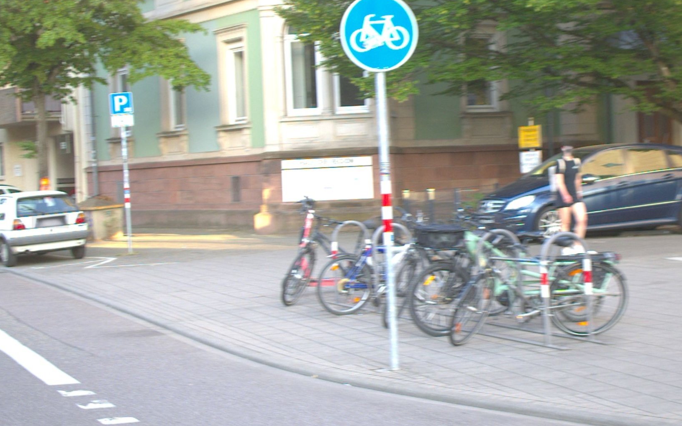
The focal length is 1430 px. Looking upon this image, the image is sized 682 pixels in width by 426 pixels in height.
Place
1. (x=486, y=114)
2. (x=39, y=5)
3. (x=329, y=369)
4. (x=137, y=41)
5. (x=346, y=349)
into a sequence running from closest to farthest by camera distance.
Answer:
1. (x=329, y=369)
2. (x=346, y=349)
3. (x=39, y=5)
4. (x=486, y=114)
5. (x=137, y=41)

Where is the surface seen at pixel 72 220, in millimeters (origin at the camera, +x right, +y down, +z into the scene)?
(-5279, 155, 28184)

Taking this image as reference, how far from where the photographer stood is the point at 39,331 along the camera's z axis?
52.2 ft

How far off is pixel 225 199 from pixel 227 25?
4.36 meters

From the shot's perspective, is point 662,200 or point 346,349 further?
point 662,200

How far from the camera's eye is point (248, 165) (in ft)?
116

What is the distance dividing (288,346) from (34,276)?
1307cm

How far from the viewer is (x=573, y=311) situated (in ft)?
40.3

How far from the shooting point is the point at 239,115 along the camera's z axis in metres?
35.9

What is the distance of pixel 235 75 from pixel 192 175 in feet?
11.6

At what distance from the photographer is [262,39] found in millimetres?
34631

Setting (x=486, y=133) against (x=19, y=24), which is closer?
(x=19, y=24)

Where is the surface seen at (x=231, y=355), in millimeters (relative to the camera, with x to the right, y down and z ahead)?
(-1022, 1324, 13349)

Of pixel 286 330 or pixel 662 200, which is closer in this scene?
pixel 286 330

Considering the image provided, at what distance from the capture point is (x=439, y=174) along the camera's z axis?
33334 millimetres

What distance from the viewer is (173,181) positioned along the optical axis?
128 feet

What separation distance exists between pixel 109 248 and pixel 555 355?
2077 centimetres

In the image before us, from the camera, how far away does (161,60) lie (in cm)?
3345

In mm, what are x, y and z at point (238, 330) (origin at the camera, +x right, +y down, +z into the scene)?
(-1073, 1224, 14992)

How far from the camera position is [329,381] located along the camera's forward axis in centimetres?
1134

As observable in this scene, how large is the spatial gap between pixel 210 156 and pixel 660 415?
93.8 feet

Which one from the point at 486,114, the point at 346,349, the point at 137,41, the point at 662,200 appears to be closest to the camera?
the point at 346,349

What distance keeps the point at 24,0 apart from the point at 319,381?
72.6ft
